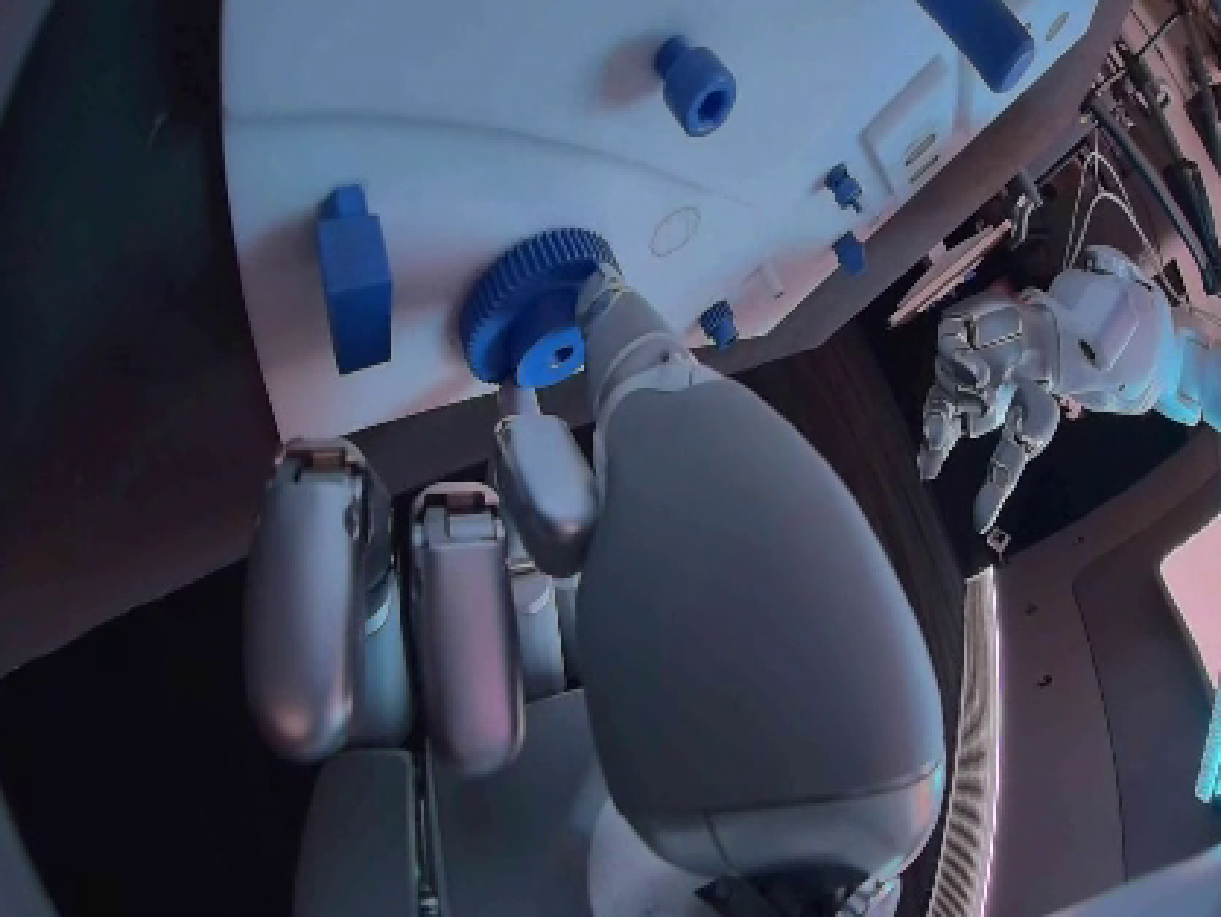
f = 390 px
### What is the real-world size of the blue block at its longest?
Roughly 3.1 cm

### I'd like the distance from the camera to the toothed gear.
Roughly 11.9 cm

